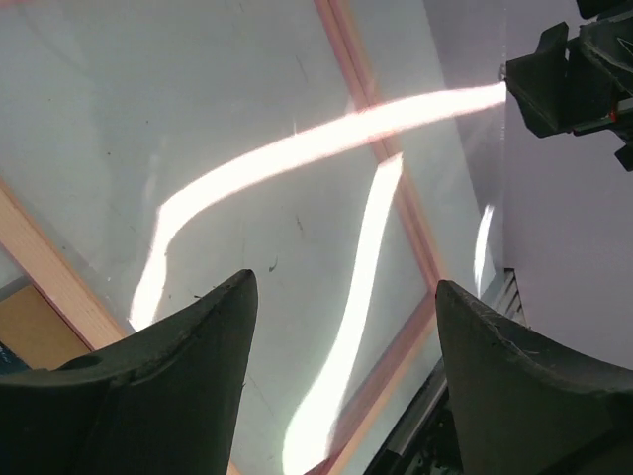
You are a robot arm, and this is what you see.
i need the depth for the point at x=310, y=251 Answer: 39.3 cm
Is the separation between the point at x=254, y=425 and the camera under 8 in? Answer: nope
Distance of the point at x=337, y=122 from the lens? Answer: 41.7 cm
